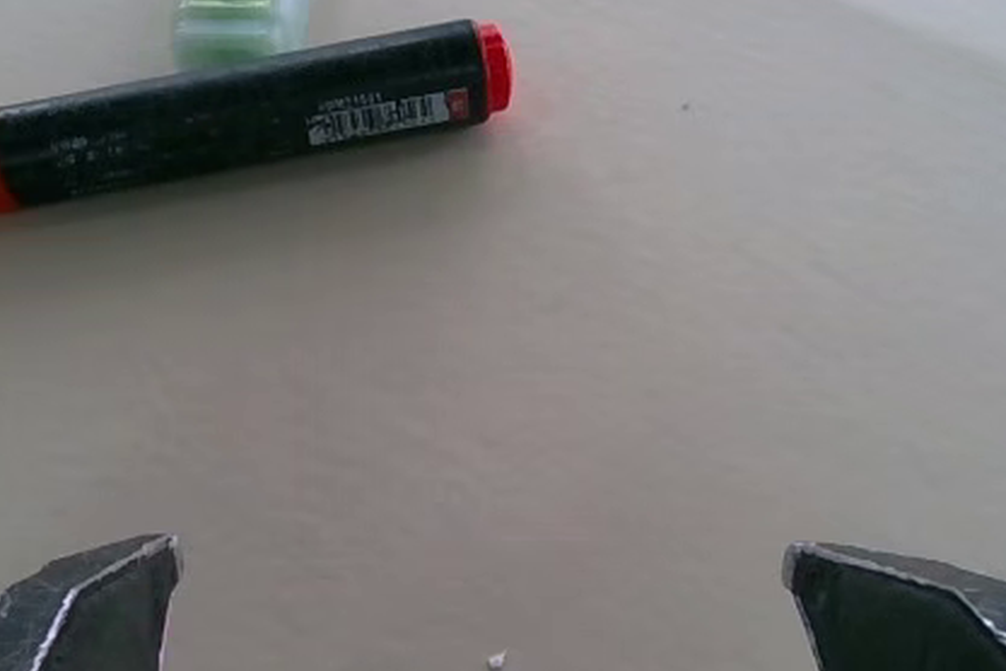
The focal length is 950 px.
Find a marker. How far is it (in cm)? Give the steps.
Location: (437, 78)
Opposite edges: (159, 80), (177, 177)
Apparent span = √((177 - 159)² + (177 - 80)²) = 99 px
Real span ≈ 1.8 cm
Distance from the camera = focal length · real span / apparent span = 950 · 1.8 / 99 = 17.3 cm
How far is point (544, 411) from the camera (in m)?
0.16
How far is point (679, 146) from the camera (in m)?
0.18
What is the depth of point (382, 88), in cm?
18.0
